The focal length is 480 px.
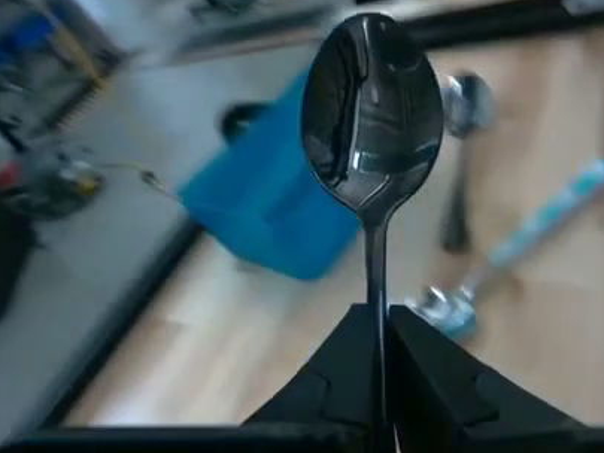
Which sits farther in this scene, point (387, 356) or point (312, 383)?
point (387, 356)

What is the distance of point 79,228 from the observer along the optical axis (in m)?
2.481

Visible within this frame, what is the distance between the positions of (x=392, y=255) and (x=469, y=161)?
11.1 centimetres

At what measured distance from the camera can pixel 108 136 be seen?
10.598 feet

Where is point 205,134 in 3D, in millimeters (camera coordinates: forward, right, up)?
(2735, -531, 505)

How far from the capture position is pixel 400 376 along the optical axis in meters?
0.085

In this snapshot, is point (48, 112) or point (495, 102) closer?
point (495, 102)

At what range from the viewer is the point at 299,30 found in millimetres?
3337

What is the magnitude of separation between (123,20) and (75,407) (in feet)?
18.497

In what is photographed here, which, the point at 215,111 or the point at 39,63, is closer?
the point at 215,111

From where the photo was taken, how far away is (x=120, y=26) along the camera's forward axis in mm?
5172

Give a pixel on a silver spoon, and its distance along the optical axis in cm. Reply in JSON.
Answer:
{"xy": [370, 111], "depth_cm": 9.7}

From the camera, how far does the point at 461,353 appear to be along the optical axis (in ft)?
0.256

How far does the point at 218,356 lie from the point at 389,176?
26.9 centimetres

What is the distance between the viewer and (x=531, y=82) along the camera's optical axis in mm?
431

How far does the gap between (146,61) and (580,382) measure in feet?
14.367

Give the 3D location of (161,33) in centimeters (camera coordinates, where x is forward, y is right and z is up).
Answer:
(456.1, -127.4, 176.4)

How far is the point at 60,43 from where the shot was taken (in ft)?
15.130
